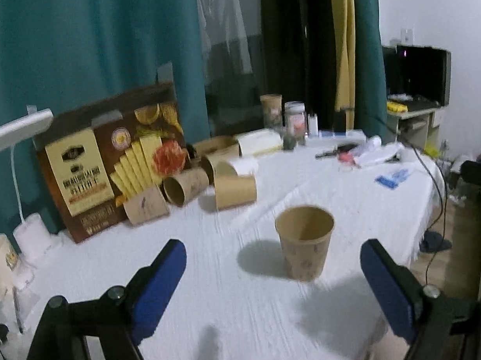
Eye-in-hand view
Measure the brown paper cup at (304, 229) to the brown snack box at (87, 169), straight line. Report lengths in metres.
about 0.420 metres
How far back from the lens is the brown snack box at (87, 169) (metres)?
about 0.370 metres
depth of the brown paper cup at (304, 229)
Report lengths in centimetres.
about 32.4 centimetres
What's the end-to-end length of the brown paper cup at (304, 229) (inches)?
about 3.9 inches
